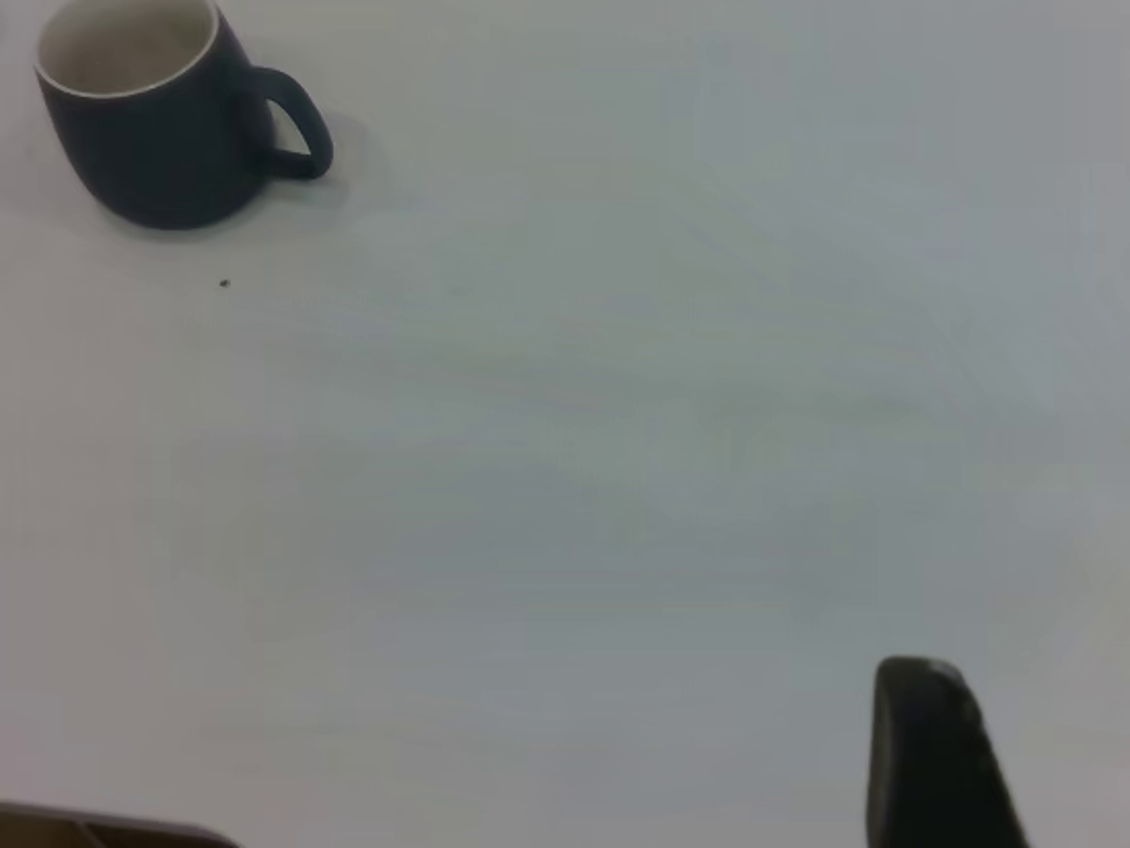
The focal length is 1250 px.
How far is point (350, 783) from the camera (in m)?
0.461
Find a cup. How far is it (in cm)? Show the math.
Pixel: (153, 93)
Edge pixels: (62, 144), (249, 64)
Span in the image = sqrt((249 - 62)**2 + (144 - 64)**2) = 203 px
Actual span ~ 8.9 cm
Distance from the camera = focal length * actual span / span in the image = 1250 * 8.9 / 203 = 54.8 cm
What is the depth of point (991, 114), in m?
0.643
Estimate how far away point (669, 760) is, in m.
0.465
